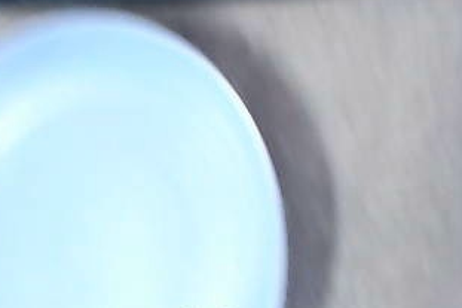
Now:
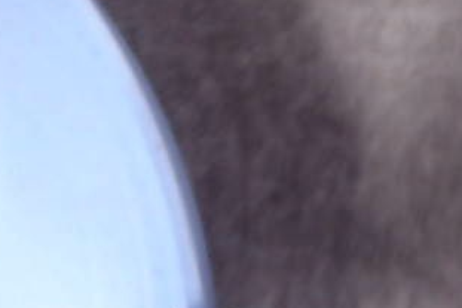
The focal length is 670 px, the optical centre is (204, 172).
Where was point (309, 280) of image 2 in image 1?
[306, 287]
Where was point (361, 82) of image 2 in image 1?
[331, 167]
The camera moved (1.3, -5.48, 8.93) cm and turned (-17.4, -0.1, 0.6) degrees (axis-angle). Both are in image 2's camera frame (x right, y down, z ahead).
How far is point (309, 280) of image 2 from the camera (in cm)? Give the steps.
In image 1: (306, 287)
Lens distortion: small
Without the rotation = (306, 287) rotated by (17.4, 0.1, -0.6) degrees = (307, 81)
Shift in y = 81 − 280 = -199 px
Pixels from centre = 81 − 172 = -91 px
Depth = (focal length × move down − pixels from centre × move ahead) ÷ shift = (670 × (-5.48) − (-91) × 8.93) ÷ (-199) = (-3671.6 − (-812.63)) ÷ (-199) = -2858.97 ÷ (-199) = 14.4 cm
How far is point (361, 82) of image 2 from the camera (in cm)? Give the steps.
In image 1: (331, 167)
Lens distortion: small
Without the rotation = (331, 167) rotated by (17.4, 0.1, -0.6) degrees = (338, -45)
Shift in y = -45 − 82 = -127 px
Pixels from centre = -45 − 172 = -217 px
Depth = (focal length × move down − pixels from centre × move ahead) ÷ shift = (670 × (-5.48) − (-217) × 8.93) ÷ (-127) = (-3671.6 − (-1937.81)) ÷ (-127) = -1733.79 ÷ (-127) = 13.7 cm
